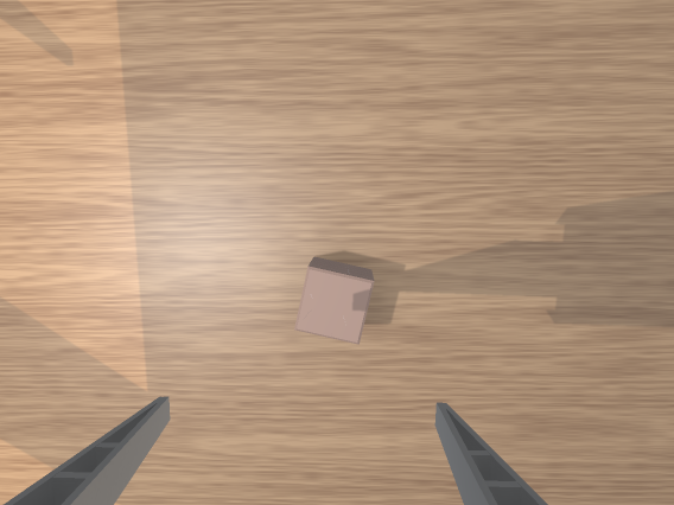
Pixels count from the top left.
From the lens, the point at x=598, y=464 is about 28 centimeters away.
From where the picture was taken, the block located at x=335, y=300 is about 23 centimeters away.
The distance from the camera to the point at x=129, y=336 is 28 centimeters.
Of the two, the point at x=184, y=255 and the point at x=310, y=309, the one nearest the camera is the point at x=310, y=309.
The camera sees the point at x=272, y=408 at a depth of 28 centimeters.
